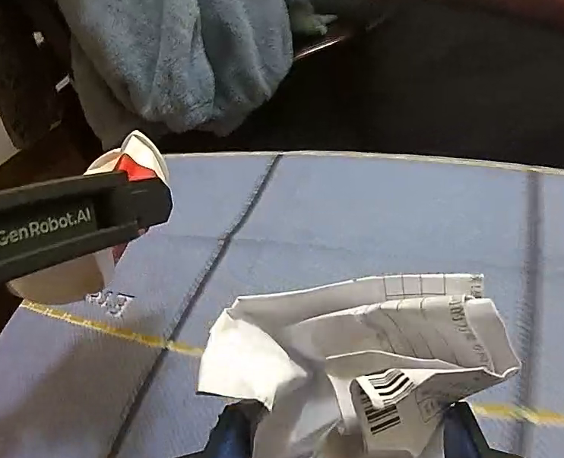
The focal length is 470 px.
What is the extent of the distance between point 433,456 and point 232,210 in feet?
0.688

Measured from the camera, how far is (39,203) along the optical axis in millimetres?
100

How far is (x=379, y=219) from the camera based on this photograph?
249 millimetres

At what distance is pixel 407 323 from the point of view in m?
0.116

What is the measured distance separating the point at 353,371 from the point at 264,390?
0.024 meters

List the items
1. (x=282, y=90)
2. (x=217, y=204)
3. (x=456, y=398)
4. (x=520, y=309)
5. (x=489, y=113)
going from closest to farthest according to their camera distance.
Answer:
1. (x=456, y=398)
2. (x=520, y=309)
3. (x=217, y=204)
4. (x=489, y=113)
5. (x=282, y=90)

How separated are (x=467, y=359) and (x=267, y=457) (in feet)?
0.194

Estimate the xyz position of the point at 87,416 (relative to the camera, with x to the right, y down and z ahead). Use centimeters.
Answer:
(-9.9, 8.8, 20.3)

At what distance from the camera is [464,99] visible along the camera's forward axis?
593 mm

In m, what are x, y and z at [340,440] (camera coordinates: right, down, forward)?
(0.014, 0.054, 0.110)

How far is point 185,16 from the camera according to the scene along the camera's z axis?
50.0 centimetres

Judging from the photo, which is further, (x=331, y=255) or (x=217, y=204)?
(x=217, y=204)

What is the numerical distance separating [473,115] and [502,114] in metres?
0.052

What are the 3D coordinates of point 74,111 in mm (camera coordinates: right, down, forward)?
(-537, -314, 1092)

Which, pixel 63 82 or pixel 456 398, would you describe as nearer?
pixel 456 398

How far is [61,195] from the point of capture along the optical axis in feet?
0.345

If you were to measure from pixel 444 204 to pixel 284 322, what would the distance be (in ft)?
0.507

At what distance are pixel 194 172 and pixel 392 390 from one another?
0.264 meters

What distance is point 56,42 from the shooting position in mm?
530

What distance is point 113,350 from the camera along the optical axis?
23.1 cm

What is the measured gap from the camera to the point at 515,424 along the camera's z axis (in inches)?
5.78

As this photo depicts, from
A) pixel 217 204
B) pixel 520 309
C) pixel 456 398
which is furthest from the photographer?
pixel 217 204

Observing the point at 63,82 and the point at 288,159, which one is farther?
the point at 63,82
